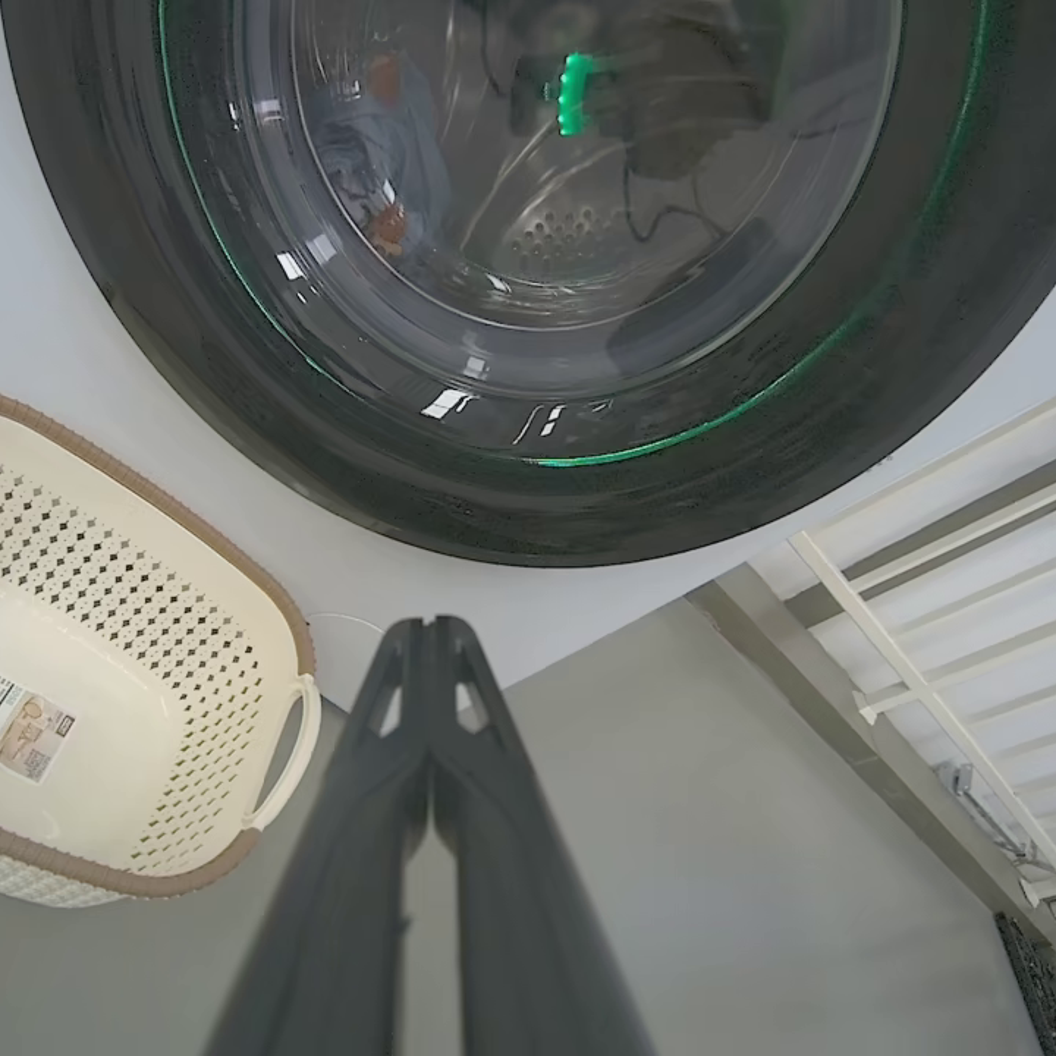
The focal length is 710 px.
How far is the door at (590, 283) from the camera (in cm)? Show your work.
Actual size ≈ 43.7 cm
Endpoints: (97, 283), (1055, 283)
Size in pixels = 1055 - 97 = 958 px
Depth = focal length * actual size / size in pixels = 710 * 43.7 / 958 = 32.4 cm
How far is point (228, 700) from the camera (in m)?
0.485
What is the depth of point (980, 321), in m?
0.297
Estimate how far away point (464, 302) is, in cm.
40.4
